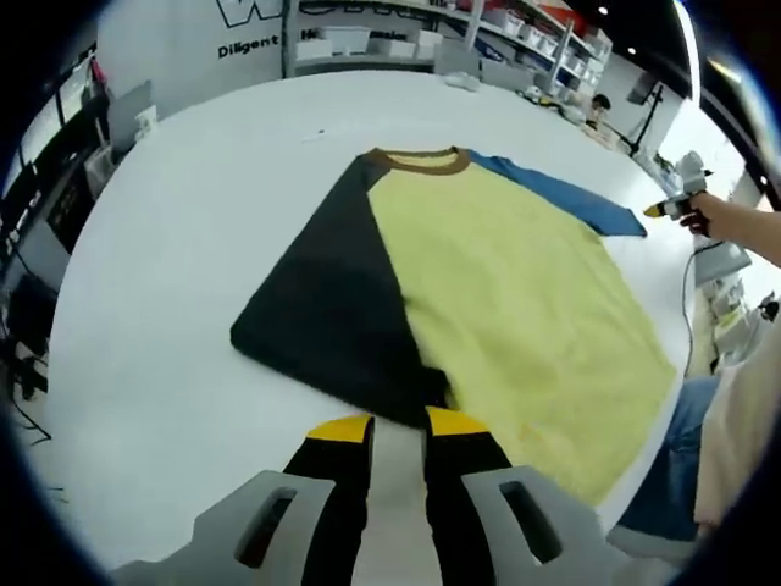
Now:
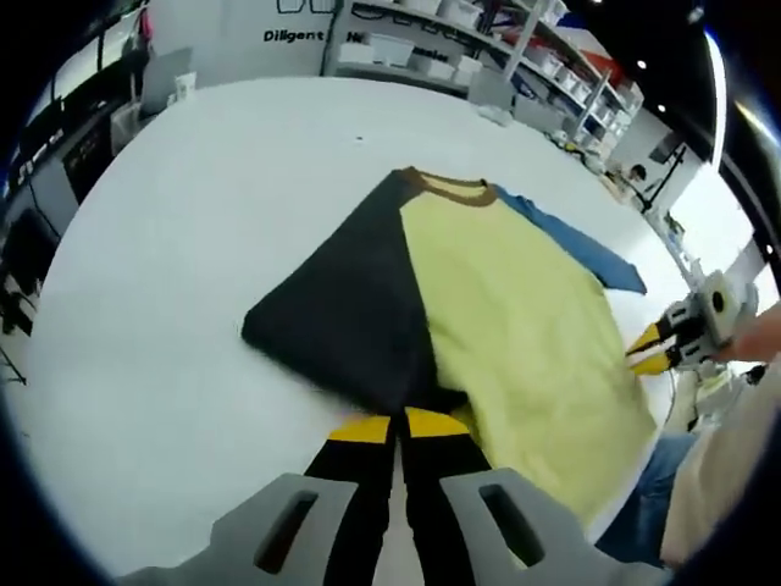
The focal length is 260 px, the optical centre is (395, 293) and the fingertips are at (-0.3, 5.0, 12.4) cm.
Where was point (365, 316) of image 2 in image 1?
[340, 307]
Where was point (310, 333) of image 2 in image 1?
[291, 335]
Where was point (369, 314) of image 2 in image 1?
[343, 304]
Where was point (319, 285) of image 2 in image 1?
[294, 284]
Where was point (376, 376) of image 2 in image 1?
[356, 367]
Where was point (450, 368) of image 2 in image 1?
[431, 344]
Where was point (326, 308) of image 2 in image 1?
[303, 306]
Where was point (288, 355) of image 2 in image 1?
[276, 361]
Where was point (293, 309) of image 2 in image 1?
[273, 313]
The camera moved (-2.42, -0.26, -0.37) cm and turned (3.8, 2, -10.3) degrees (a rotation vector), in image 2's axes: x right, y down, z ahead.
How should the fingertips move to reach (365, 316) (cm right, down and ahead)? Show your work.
In image 1: (340, 307)
Lens distortion: small
Without the rotation = (340, 307) rotated by (-3.8, -2, 10.3) degrees = (327, 313)
Disparity in x = 327 - 365 = -38 px
Pixels from centre = 327 - 395 = -68 px
Depth = (focal length × move right - pixels from centre × move ahead) / disparity = (260 × (-2.42) - (-68) × (-0.37)) / (-38) = (-629.2 - 25.16) / (-38) = -654.36 / (-38) = 17.2 cm
Right of the camera = (x - centre x) × depth / focal length = (365 - 395) × 17.2 / 260 = -2.0 cm
Down from the camera = (y - centre y) × depth / focal length = (316 - 293) × 17.2 / 260 = 1.5 cm
Offset = (right, down, depth) - fingertips = (-2.0, 1.5, 17.2) - (-0.3, 5.0, 12.4) = (-1.7, -3.5, 4.8) cm
Would closing now pinch that exact spot? no
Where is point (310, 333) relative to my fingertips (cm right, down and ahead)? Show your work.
In image 1: (291, 335)
Lens distortion: too large to triangulate
Depth ≈ 14.9 cm
Right of the camera ≈ -5.1 cm
Down from the camera ≈ 2.4 cm
Offset = (right, down, depth) - fingertips = (-5.1, 2.4, 14.9) - (-0.3, 5.0, 12.4) = (-4.8, -2.6, 2.5) cm
Would closing now pinch that exact spot? no
